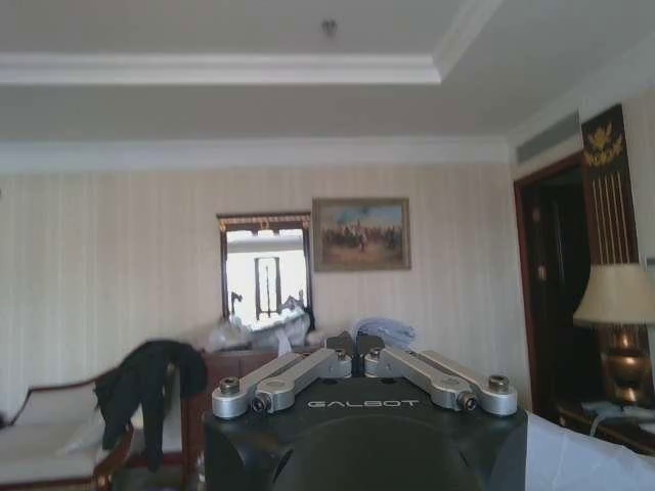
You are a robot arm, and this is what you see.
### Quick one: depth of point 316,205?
336 centimetres

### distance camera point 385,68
244 centimetres

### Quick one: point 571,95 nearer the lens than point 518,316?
yes

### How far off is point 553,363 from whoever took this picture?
331 centimetres

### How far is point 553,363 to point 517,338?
33 centimetres

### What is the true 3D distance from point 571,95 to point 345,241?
192 centimetres

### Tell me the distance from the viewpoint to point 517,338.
345 centimetres

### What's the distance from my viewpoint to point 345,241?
336 centimetres

